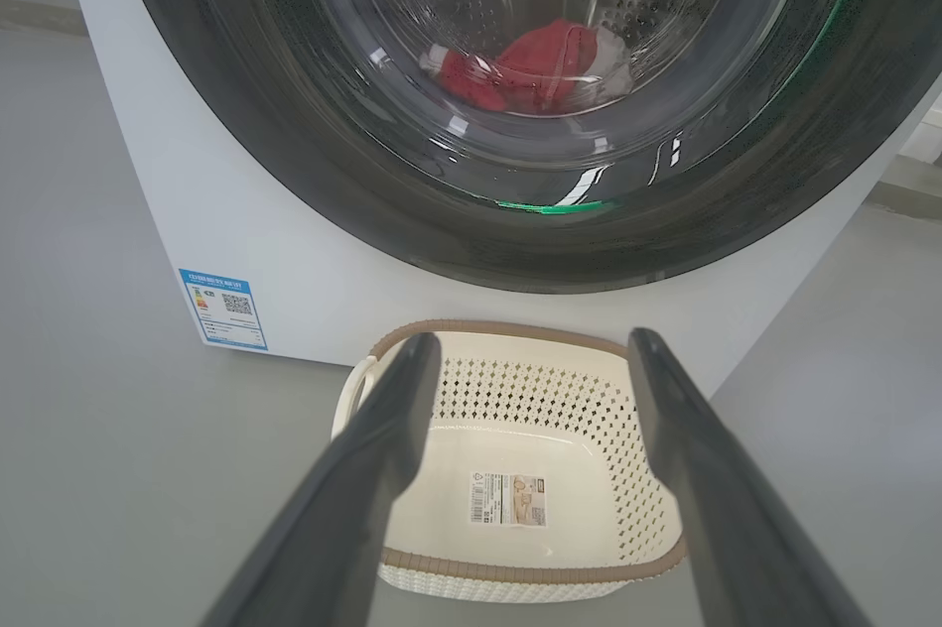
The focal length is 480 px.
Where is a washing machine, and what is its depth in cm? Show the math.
Location: (526, 121)
Edge pixels: (131, 156), (892, 156)
Apparent size = 892 - 131 = 761 px
True size ~ 57.3 cm
Distance from the camera = focal length * true size / apparent size = 480 * 57.3 / 761 = 36.1 cm
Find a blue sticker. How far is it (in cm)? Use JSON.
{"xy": [221, 300], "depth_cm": 46.2}
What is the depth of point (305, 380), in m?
0.526
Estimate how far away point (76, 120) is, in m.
0.771
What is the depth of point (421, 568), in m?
0.292
